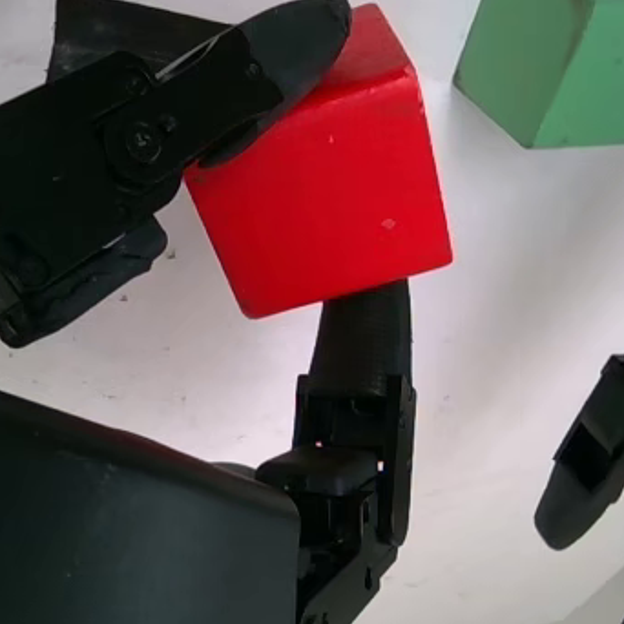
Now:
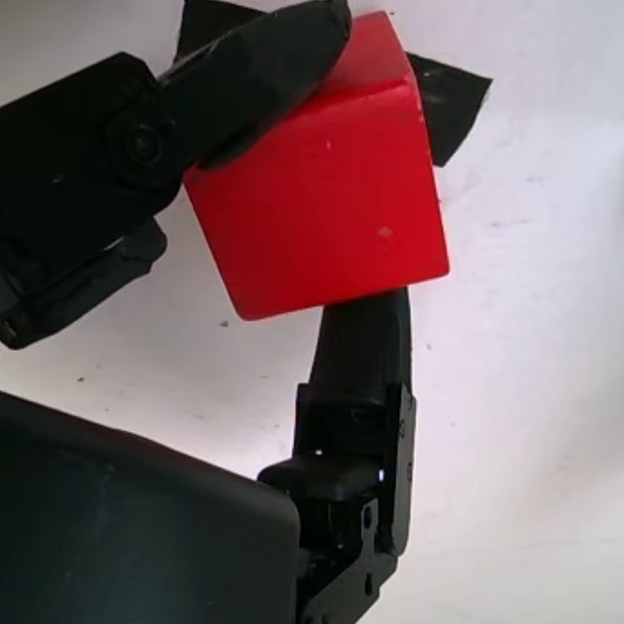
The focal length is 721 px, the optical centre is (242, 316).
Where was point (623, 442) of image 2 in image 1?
[491, 377]
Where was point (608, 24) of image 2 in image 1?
out of view
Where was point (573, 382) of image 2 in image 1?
[438, 322]
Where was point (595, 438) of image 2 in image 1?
[467, 376]
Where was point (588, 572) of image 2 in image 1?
[486, 514]
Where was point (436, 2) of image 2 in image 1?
out of view
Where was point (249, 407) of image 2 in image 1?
[156, 380]
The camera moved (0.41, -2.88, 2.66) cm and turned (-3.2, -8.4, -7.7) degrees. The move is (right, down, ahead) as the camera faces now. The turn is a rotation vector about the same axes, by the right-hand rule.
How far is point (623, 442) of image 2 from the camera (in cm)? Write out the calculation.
Same point in image 1: (491, 377)
Lens distortion: small
With the camera's turn undone = (491, 377) rotated by (3.2, 8.4, 7.7) degrees = (606, 381)
Parallax in y = 381 − 442 = -61 px
Pixels from centre = 381 − 316 = 65 px
Depth = (focal length × move down − pixels from centre × move ahead) / parallax = (721 × (-2.88) − 65 × 2.66) / (-61) = (-2076.48 − 172.9) / (-61) = -2249.38 / (-61) = 36.9 cm
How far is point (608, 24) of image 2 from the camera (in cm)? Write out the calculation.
Same point in image 1: out of view, so can't triangulate
Depth ≈ 18.5 cm
